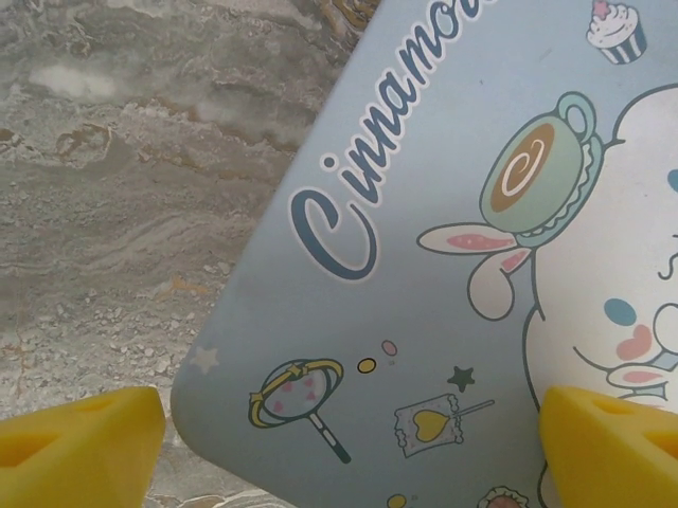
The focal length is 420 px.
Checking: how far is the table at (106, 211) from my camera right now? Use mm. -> 164 mm
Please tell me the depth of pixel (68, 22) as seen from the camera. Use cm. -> 16.6 cm
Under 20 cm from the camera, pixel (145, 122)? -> yep
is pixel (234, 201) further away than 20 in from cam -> nope
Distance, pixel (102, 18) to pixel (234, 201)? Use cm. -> 9.3 cm
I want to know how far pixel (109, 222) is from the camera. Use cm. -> 16.3 cm
